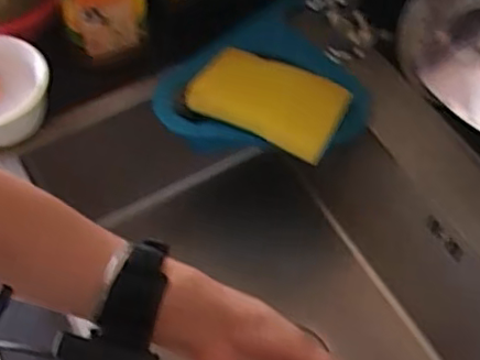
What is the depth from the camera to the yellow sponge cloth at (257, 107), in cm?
72.0
